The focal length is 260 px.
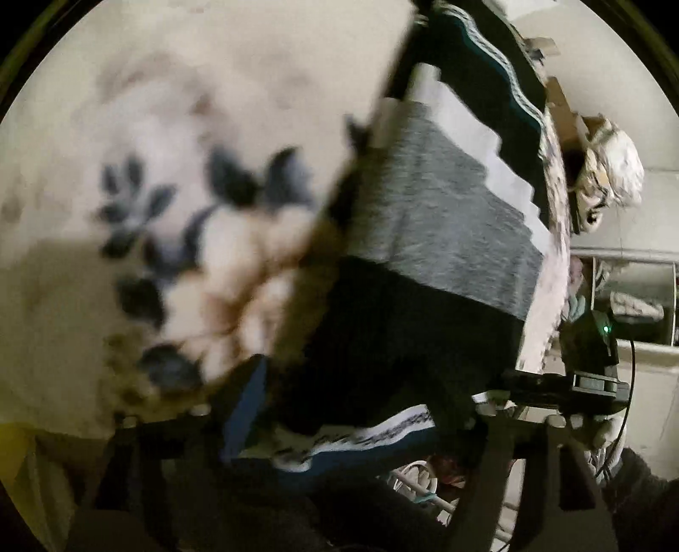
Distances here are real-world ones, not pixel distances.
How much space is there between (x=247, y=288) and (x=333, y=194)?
47mm

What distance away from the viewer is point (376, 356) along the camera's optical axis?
10.9 cm

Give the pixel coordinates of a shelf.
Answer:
(639, 293)

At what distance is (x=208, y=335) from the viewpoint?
0.084 metres

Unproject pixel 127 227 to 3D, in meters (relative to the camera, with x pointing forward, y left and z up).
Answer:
(0.060, 0.067, 0.019)

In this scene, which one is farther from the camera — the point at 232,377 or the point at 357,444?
the point at 357,444

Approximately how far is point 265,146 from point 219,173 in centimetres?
1.8

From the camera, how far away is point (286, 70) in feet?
0.218

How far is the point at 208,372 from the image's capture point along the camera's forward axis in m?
0.087

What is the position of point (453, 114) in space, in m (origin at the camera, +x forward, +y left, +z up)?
(0.097, -0.055, 0.084)

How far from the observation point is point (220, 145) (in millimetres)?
68

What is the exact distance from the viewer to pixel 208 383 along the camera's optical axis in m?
0.087

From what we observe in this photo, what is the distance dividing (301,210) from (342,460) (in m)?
0.124

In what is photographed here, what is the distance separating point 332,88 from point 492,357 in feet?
0.626

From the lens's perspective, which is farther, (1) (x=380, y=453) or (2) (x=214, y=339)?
(1) (x=380, y=453)

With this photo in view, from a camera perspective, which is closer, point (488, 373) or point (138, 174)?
point (138, 174)

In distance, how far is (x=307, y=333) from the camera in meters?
0.106

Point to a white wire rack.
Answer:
(416, 480)

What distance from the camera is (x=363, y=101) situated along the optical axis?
0.274 ft
